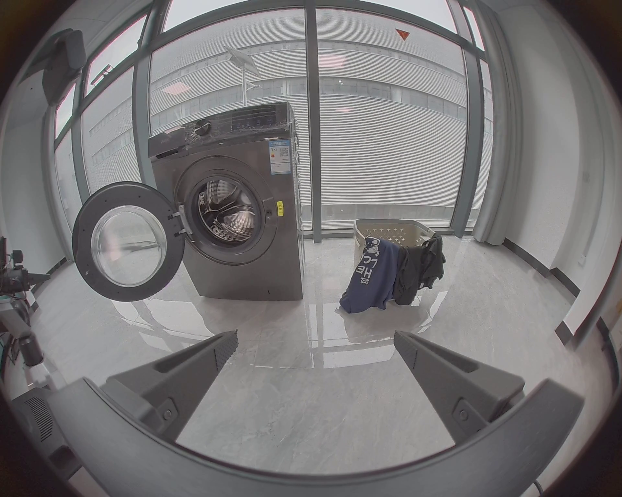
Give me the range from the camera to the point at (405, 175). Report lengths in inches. Roughly 50.2 inches from the viewpoint.
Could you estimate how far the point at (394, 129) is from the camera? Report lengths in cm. Estimated at 109.1 centimeters.
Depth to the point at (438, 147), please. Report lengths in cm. 114.0 centimeters or so.
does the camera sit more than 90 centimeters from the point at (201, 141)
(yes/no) no
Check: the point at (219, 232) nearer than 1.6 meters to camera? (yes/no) yes
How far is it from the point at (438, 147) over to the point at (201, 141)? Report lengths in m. Approximately 1.742 meters.
